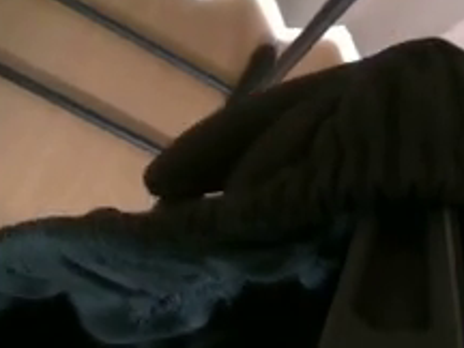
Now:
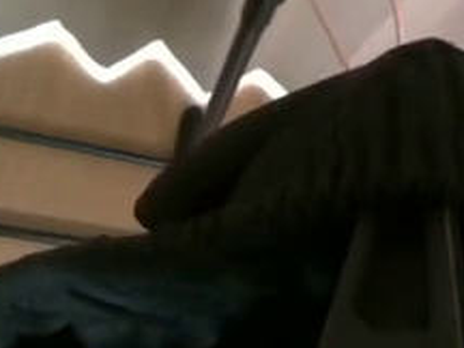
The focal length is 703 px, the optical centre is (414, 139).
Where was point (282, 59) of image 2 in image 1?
[367, 26]
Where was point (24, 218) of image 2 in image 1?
[87, 98]
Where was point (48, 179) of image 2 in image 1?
[118, 69]
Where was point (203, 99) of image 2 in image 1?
[285, 37]
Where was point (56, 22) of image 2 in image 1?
out of view
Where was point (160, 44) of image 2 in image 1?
out of view
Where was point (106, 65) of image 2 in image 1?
out of view
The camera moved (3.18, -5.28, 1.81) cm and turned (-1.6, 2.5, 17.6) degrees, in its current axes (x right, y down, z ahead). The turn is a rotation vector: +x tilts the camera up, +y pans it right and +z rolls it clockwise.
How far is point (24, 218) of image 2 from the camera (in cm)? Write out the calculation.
Same point in image 1: (87, 98)
Lens distortion: too large to triangulate
Depth ≈ 116.5 cm
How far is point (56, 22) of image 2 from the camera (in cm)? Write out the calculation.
Same point in image 1: out of view, so can't triangulate
Depth ≈ 121.2 cm
